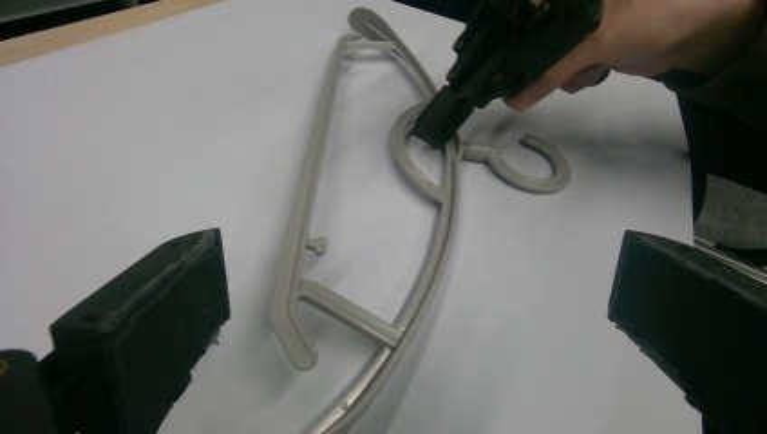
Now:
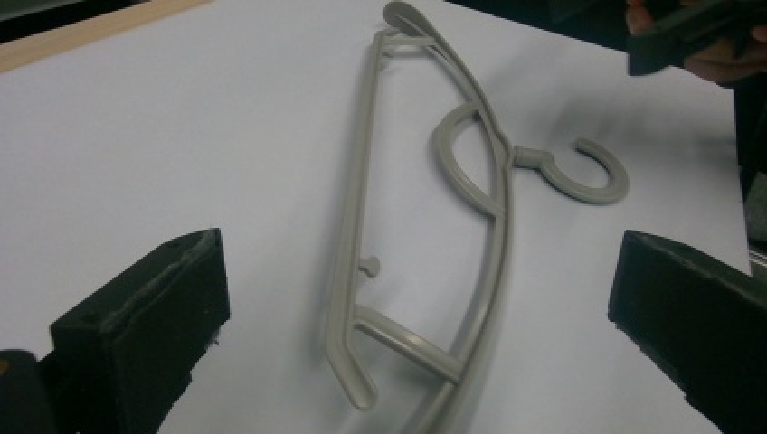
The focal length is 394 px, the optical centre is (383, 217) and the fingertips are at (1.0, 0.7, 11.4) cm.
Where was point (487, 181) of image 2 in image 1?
[437, 172]
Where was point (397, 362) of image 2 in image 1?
[342, 333]
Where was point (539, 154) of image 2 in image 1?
[488, 148]
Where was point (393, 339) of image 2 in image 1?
[336, 309]
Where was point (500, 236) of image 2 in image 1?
[445, 221]
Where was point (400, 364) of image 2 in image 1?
[345, 335]
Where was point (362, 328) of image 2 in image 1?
[306, 299]
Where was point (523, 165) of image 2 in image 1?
[473, 158]
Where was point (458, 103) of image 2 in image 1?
[415, 102]
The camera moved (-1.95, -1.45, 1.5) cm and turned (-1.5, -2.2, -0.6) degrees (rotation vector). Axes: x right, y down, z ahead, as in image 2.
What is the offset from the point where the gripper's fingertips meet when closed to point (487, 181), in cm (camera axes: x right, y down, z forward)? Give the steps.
Same point in image 1: (437, 172)
Lens distortion: small
With the camera's turn undone = (437, 172) rotated by (1.5, 2.2, 0.6) degrees = (453, 162)
Disparity in x = 453 - 487 = -34 px
Pixels from centre = 453 - 383 = 70 px
Depth = (focal length × move right - pixels from centre × move ahead) / disparity = (394 × (-1.95) - 70 × 1.5) / (-34) = (-768.3 - 105) / (-34) = -873.3 / (-34) = 25.7 cm
Right of the camera = (x - centre x) × depth / focal length = (487 - 383) × 25.7 / 394 = 6.8 cm
Down from the camera = (y - centre y) × depth / focal length = (181 - 217) × 25.7 / 394 = -2.3 cm
From the fingertips = (right, down, depth) - fingertips = (6.8, -2.3, 25.7) - (1.0, 0.7, 11.4) = (5.8, -3.0, 14.3) cm
If I closed now, would that point be between the fingertips? no
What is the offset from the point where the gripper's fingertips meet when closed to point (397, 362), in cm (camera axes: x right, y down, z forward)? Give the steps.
Same point in image 1: (342, 333)
Lens distortion: small
With the camera's turn undone = (342, 333) rotated by (1.5, 2.2, 0.6) degrees = (356, 321)
Disparity in x = 356 - 397 = -41 px
Pixels from centre = 356 - 383 = -27 px
Depth = (focal length × move right - pixels from centre × move ahead) / disparity = (394 × (-1.95) - (-27) × 1.5) / (-41) = (-768.3 - (-40.5)) / (-41) = -727.8 / (-41) = 17.8 cm
Right of the camera = (x - centre x) × depth / focal length = (397 - 383) × 17.8 / 394 = 0.6 cm
Down from the camera = (y - centre y) × depth / focal length = (362 - 217) × 17.8 / 394 = 6.6 cm
From the fingertips = (right, down, depth) - fingertips = (0.6, 6.6, 17.8) - (1.0, 0.7, 11.4) = (-0.4, 5.9, 6.4) cm
If I closed now, would that point be between the fingertips? no
